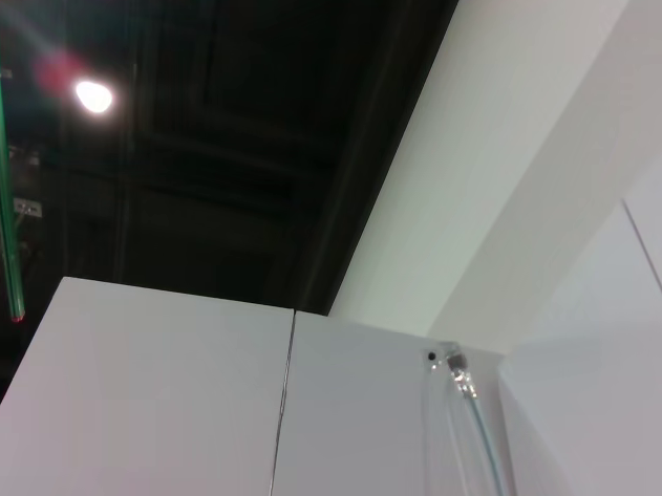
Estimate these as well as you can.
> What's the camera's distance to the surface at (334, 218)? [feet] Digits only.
11.9
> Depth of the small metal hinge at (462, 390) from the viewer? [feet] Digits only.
3.4
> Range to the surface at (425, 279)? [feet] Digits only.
7.4
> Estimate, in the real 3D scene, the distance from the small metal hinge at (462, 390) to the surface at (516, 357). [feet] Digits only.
0.3
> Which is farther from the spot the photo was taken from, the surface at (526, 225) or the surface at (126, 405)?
surface at (526, 225)
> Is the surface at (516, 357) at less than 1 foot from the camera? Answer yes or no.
No
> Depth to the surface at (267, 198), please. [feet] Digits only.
12.4
